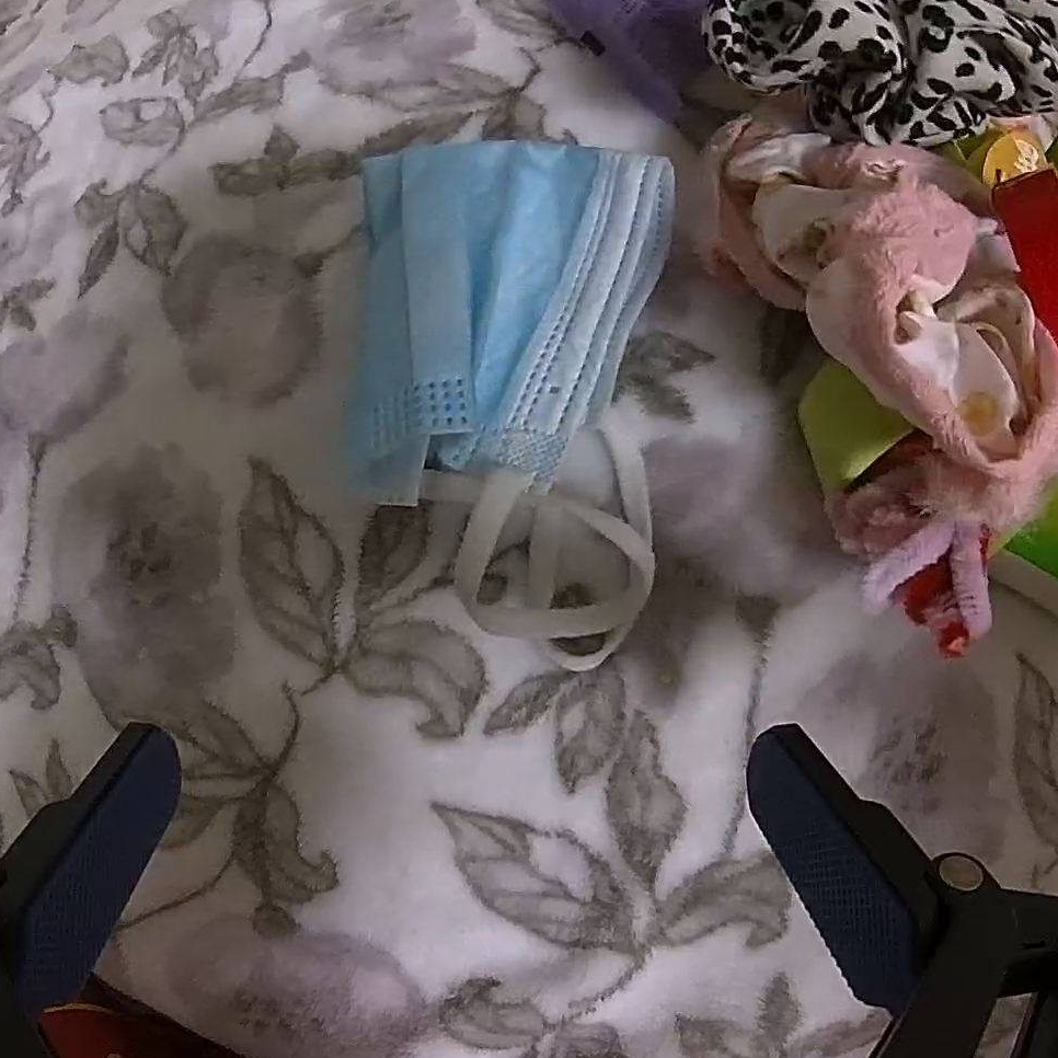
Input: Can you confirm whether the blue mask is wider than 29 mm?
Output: Yes
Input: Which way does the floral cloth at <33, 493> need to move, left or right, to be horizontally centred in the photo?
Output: Right
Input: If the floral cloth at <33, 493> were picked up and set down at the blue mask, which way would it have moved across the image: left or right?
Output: Right
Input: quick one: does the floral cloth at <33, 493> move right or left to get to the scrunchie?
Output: Right
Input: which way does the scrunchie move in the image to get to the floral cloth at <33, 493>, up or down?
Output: Down
